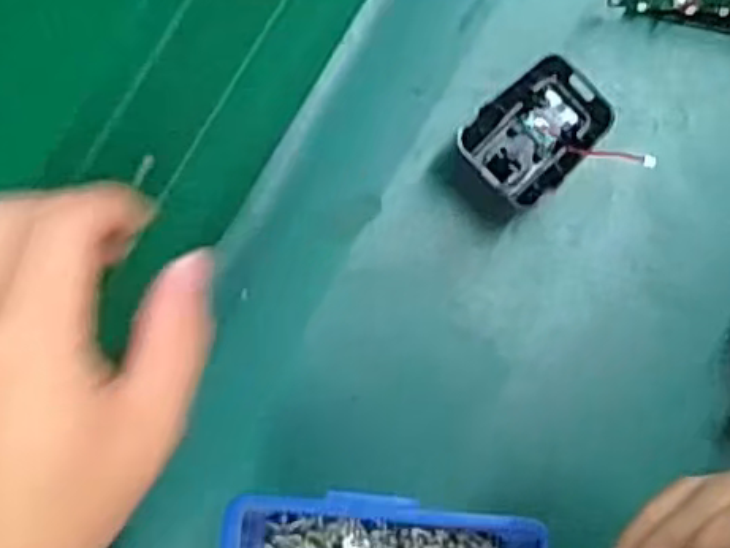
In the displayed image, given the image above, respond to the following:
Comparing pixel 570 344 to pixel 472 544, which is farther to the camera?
pixel 570 344

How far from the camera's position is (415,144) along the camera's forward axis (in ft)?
1.362

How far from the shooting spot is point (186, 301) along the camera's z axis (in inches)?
12.00

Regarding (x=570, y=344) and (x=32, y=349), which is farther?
(x=570, y=344)

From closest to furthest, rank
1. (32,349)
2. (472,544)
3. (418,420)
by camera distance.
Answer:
(32,349), (472,544), (418,420)

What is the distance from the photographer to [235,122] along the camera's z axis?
1.368 ft

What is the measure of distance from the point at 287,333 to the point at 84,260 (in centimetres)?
13.4

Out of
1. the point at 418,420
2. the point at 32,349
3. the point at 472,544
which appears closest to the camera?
the point at 32,349

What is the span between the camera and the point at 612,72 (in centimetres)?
42.0

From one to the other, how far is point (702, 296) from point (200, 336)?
0.229 metres

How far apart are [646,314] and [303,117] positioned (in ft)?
0.572

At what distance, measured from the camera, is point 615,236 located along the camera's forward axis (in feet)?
1.352

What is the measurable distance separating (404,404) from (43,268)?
179 millimetres

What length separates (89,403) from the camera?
277mm

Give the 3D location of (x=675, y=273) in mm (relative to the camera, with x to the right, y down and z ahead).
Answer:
(141, 0, 411)

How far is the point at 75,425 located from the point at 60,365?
0.018 metres

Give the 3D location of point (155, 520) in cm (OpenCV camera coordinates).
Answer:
(-8.6, 10.3, 39.0)

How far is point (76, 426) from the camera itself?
0.275 m

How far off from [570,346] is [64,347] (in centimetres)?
22.1

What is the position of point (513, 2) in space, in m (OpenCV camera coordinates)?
(0.068, -0.122, 0.424)

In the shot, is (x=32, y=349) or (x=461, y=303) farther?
(x=461, y=303)

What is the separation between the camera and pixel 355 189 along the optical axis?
0.410m

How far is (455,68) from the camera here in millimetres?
419
